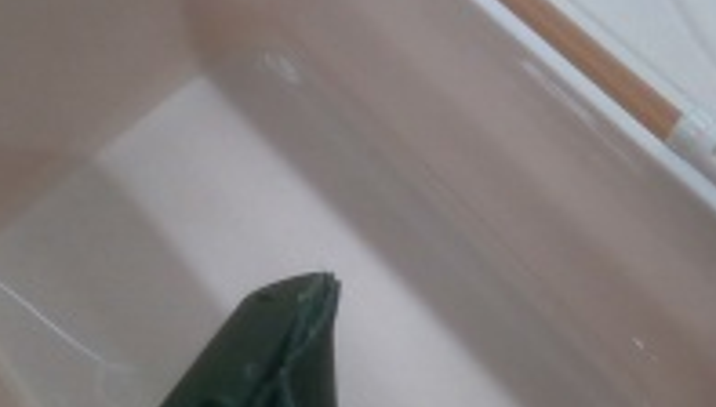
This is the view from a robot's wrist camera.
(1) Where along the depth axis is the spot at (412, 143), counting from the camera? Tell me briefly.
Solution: 10.7 in.
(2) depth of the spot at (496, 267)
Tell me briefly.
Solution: Roughly 9.9 in from the viewpoint.
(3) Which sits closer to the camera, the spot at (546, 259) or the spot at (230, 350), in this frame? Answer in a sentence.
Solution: It looks like the spot at (230, 350) is nearer.
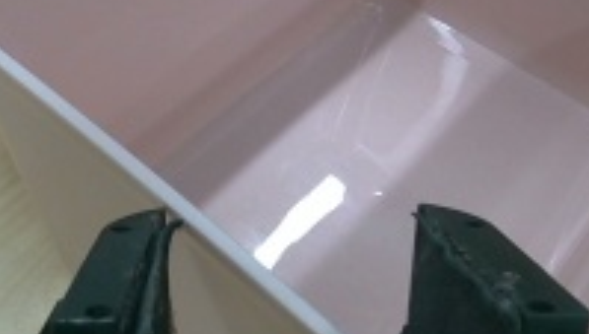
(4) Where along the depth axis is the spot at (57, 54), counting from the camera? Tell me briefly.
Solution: 7.6 in.
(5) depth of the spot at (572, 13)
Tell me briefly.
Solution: Roughly 11.2 in from the viewpoint.
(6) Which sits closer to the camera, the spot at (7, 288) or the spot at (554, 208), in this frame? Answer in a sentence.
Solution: It looks like the spot at (7, 288) is nearer.
